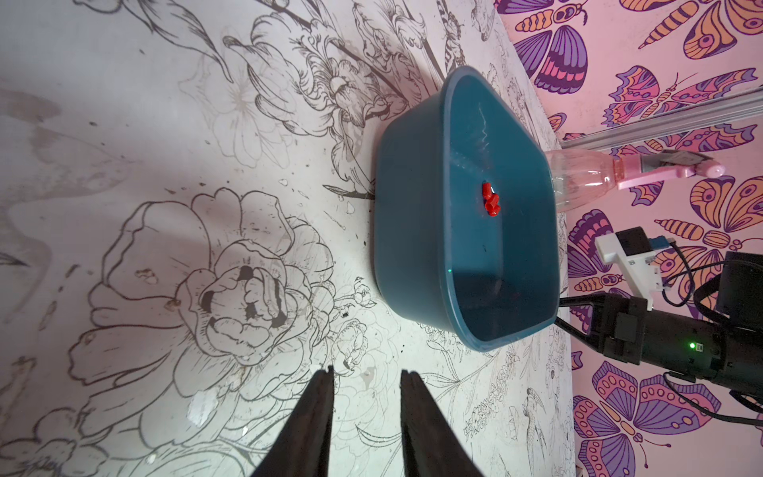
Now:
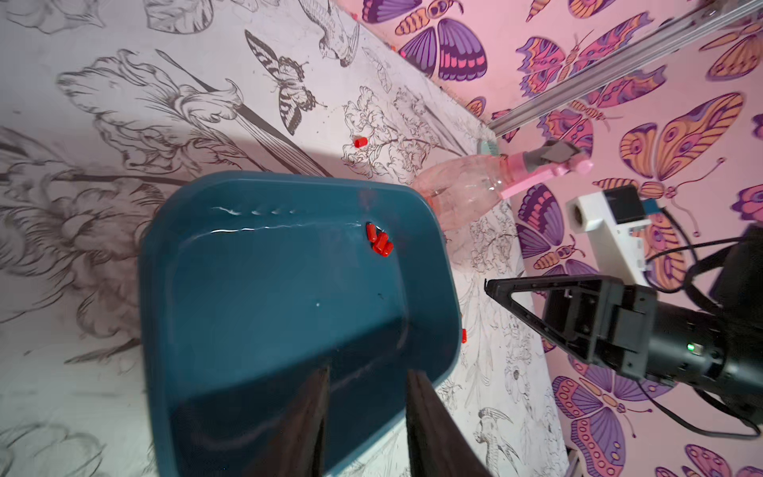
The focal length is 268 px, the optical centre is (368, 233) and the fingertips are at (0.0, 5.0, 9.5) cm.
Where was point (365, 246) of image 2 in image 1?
[480, 200]
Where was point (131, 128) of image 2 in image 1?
[370, 25]
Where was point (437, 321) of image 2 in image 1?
[533, 283]
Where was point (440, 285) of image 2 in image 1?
[541, 252]
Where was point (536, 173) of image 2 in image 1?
[652, 173]
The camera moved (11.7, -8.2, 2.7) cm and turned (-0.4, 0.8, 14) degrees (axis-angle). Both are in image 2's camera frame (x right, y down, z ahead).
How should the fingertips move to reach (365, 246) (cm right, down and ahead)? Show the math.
Match in image 1: (480, 200)
Lens distortion: small
Corrected for the turn = (480, 200) rotated by (0.4, -0.8, -14) degrees = (464, 173)
Shift in x = 464 - 365 = 99 px
Pixels from centre = 464 - 368 = 96 px
Depth = (focal length × move right - pixels from centre × move ahead) / shift = (268 × 11.7 - 96 × 2.7) / 99 = (3135.6 - 259.2) / 99 = 2876.4 / 99 = 29.1 cm
Right of the camera ≈ -0.3 cm
Down from the camera ≈ 1.2 cm
Offset = (right, down, depth) - fingertips = (-0.3, 1.2, 29.1) - (0.0, 5.0, 9.5) = (-0.3, -3.8, 19.6) cm
Is that point where the fingertips would close? no
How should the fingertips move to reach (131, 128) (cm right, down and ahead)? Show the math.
Match in image 1: (370, 25)
Lens distortion: small
Corrected for the turn = (370, 25) rotated by (0.4, -0.8, -14) degrees = (315, 28)
Shift in x = 315 - 131 = 184 px
Pixels from centre = 315 - 368 = -53 px
Depth = (focal length × move right - pixels from centre × move ahead) / shift = (268 × 11.7 - (-53) × 2.7) / 184 = (3135.6 - (-143.1)) / 184 = 3278.7 / 184 = 17.8 cm
Right of the camera ≈ -15.7 cm
Down from the camera ≈ -6.6 cm
Offset = (right, down, depth) - fingertips = (-15.7, -6.6, 17.8) - (0.0, 5.0, 9.5) = (-15.7, -11.6, 8.3) cm
Is that point where the fingertips would close? no
